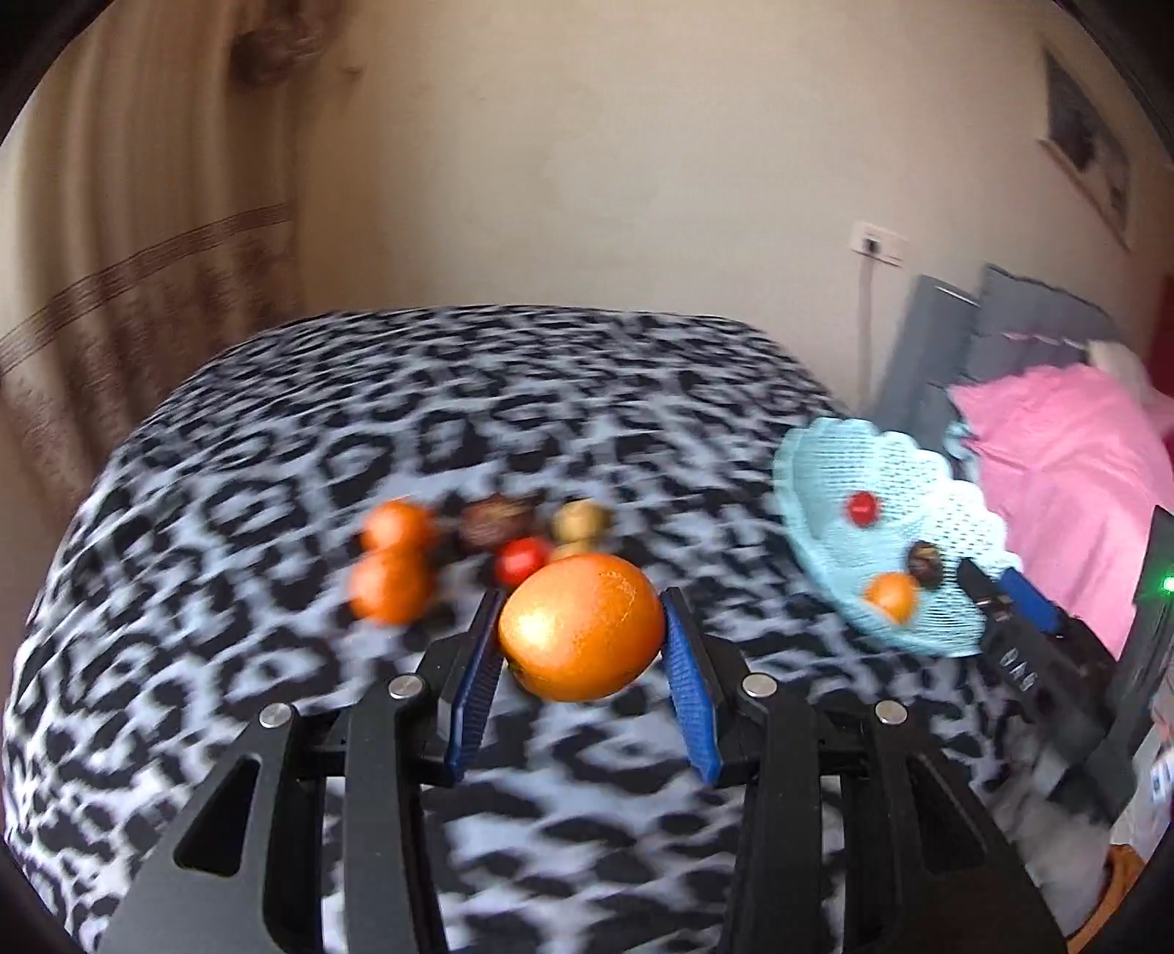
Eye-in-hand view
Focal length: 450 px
the depth move for the dark wrinkled fruit at [923, 561] to reach the orange at [580, 627], relative to the camera, is closer
The red tomato at [527, 555] lies, in relation to the dark wrinkled fruit at [923, 561], on the left side of it in the image.
Which way the leopard-print cover at [279, 448] moves to reach the red tomato at [527, 555], left or right in the image: right.
the on-screen vertical direction for getting the orange at [580, 627] to the leopard-print cover at [279, 448] is up
To place the orange at [580, 627] at the leopard-print cover at [279, 448], the robot would have to move it horizontally to the left in the image.
the leopard-print cover at [279, 448] is the destination; in depth from the camera, the orange at [580, 627] goes farther
In distance from the camera, the orange at [580, 627] compared with the red tomato at [527, 555] is closer.
